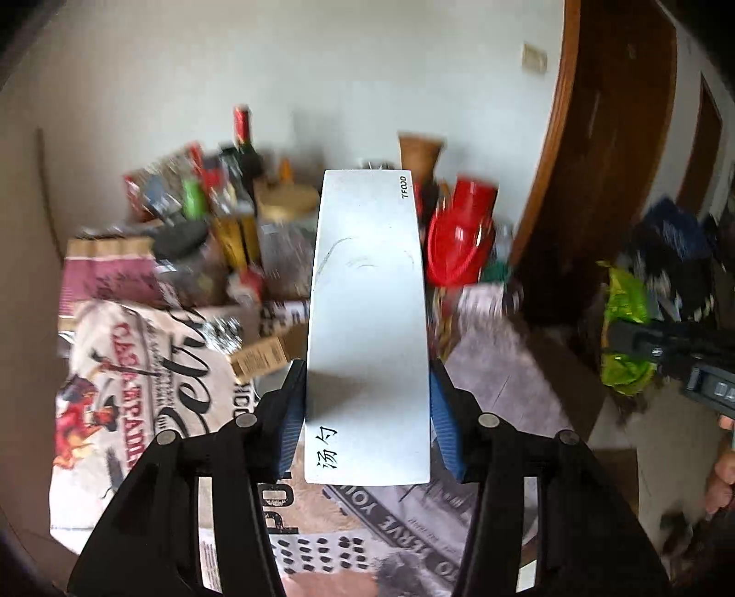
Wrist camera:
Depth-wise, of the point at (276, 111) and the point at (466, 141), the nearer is the point at (276, 111).
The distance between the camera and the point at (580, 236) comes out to 1.242 m.
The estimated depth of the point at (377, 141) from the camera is 0.587 m.
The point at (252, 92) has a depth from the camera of 0.447 m.
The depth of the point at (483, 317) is 0.437 m.
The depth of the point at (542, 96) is 0.517 m.
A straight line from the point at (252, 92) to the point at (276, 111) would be 0.072 m long.
